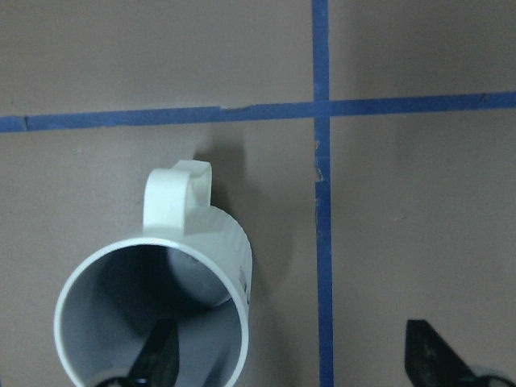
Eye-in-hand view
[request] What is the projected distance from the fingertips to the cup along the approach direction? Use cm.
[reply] approx. 9.2 centimeters
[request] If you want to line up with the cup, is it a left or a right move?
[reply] left
